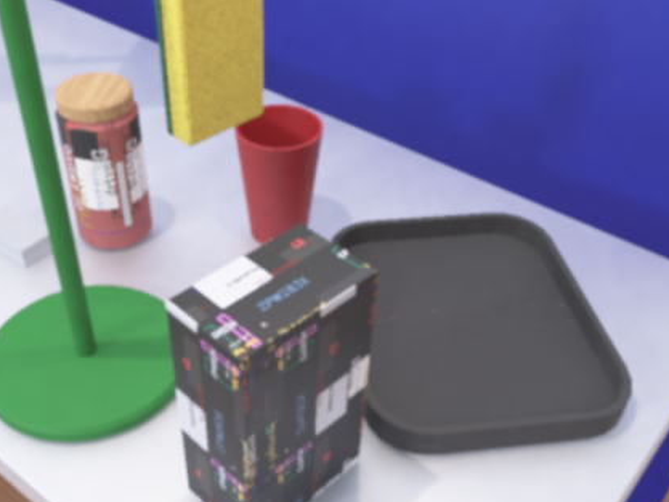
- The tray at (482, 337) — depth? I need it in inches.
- 26.4in
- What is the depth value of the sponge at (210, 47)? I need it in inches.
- 21.4in
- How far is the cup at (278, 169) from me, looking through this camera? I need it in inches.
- 27.2in
